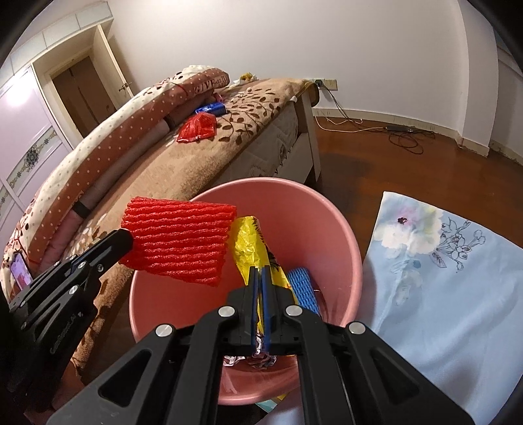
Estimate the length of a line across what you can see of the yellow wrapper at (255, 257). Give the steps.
Physical size ≈ 2.6 cm
Endpoints: (237, 267), (269, 250)
Size in the image = √((269 - 237)² + (267 - 250)²) = 36 px
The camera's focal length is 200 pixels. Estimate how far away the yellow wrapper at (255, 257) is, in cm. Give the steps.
Depth = focal length × physical size / size in the image = 200 × 2.6 / 36 = 14.4 cm
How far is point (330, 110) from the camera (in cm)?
131.6
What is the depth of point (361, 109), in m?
1.197
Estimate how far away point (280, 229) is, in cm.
25.3
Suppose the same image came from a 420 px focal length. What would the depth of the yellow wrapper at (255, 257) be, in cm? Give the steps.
Depth = focal length × physical size / size in the image = 420 × 2.6 / 36 = 30.3 cm
